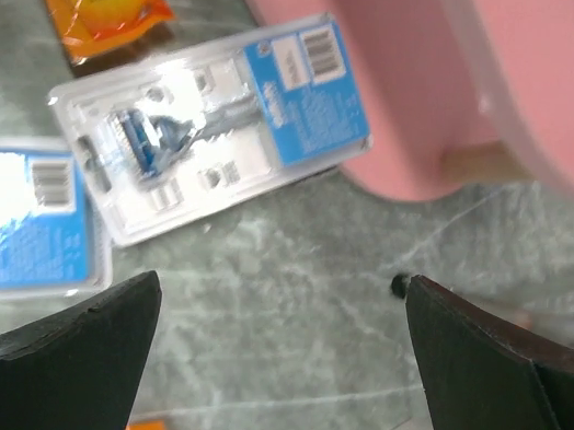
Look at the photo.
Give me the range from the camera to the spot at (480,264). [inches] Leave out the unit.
16.0
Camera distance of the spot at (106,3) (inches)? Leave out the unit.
10.4
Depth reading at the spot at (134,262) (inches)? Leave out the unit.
12.0
